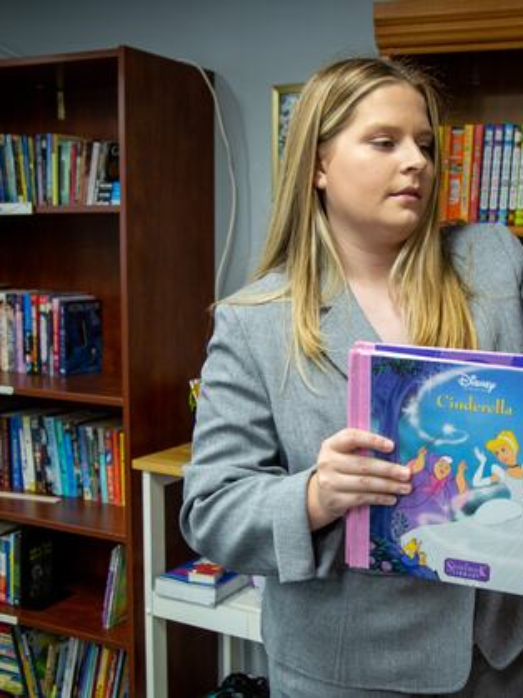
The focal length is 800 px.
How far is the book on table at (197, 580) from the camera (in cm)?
212.0
